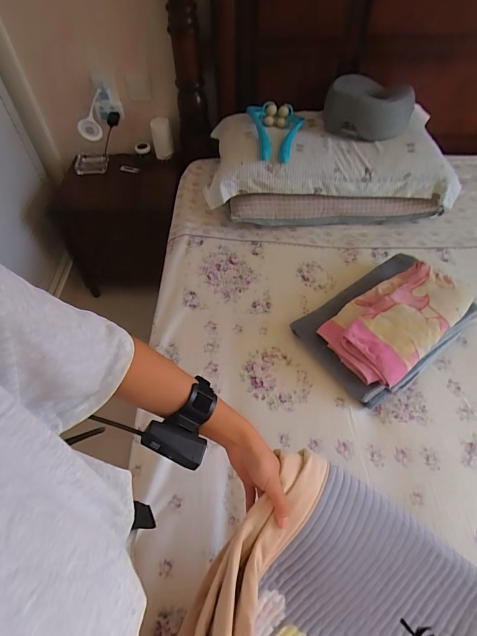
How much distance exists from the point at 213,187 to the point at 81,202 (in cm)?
77.4

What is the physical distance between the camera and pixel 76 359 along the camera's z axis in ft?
1.03

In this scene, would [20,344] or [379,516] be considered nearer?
[20,344]

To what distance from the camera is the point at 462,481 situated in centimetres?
74.0

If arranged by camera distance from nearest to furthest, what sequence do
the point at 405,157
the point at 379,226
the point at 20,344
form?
the point at 20,344 → the point at 405,157 → the point at 379,226

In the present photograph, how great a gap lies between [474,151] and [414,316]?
0.94m

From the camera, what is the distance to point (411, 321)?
2.687 feet

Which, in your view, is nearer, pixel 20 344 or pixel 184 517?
pixel 20 344

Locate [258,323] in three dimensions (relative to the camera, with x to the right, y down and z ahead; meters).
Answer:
(0.054, 0.016, 0.993)

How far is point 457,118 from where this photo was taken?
1263mm

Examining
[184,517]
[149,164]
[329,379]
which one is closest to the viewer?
[184,517]

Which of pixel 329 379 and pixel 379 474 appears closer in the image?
pixel 379 474

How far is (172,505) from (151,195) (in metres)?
1.14

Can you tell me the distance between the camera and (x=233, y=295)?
3.484ft

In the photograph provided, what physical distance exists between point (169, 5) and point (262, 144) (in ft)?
2.15

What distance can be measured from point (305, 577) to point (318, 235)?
962mm

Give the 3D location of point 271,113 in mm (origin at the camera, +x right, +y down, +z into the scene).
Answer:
(99, -621, 1130)

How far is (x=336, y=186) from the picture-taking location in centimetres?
107.6

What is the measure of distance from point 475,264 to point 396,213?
266 mm

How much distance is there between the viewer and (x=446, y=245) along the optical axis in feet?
3.76

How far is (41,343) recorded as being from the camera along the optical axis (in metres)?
0.27

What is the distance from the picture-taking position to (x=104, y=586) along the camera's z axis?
0.29 metres

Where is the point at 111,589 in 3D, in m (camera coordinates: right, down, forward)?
(-0.102, 0.217, 0.298)
